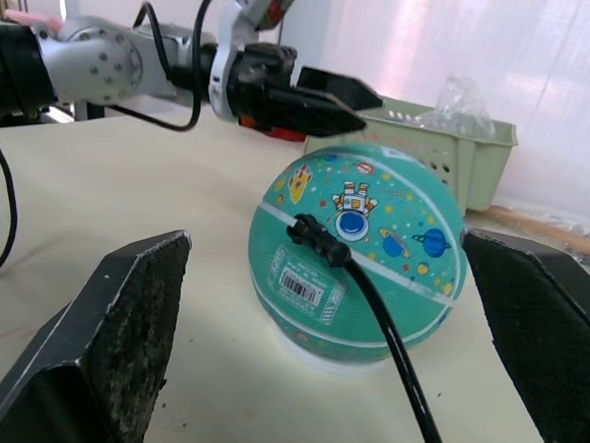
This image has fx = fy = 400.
- For this image, is the camera closer to the surface at column 52, row 251 or not, when compared with the surface at column 443, row 56?
- yes
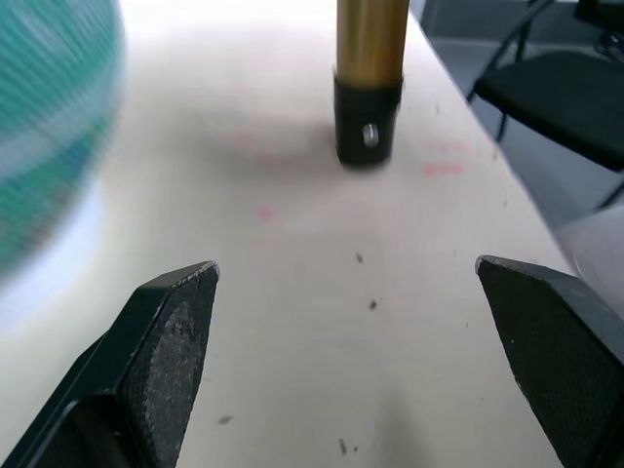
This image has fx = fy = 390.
- For this image, is the camera closer to the surface at column 384, row 244 or not, when compared with the surface at column 140, row 316?
- no
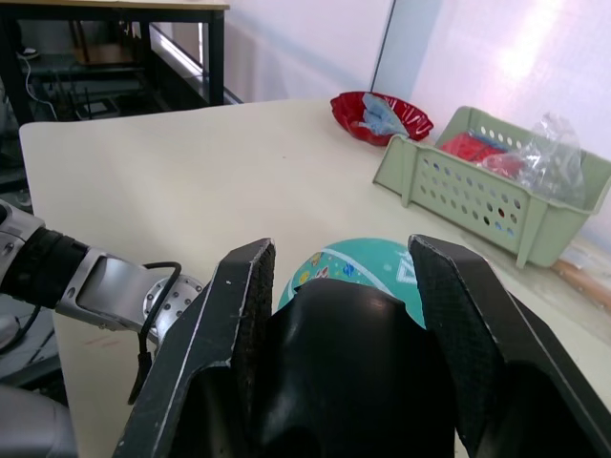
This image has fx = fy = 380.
- For this image, is the camera closer to the surface at column 54, row 290 or not, when compared with the surface at column 303, row 330?
- no
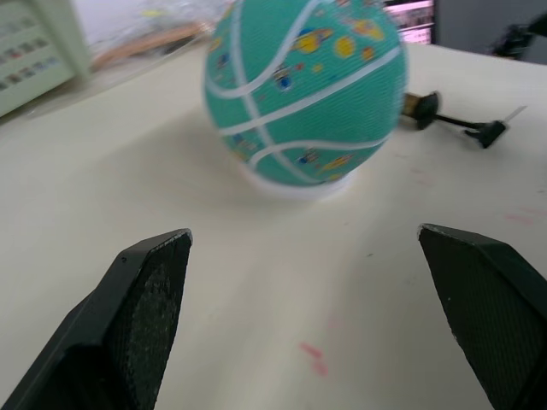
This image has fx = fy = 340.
- For this image, is the camera closer to the surface at column 144, row 282 or not, when compared with the surface at column 231, row 109?
- yes
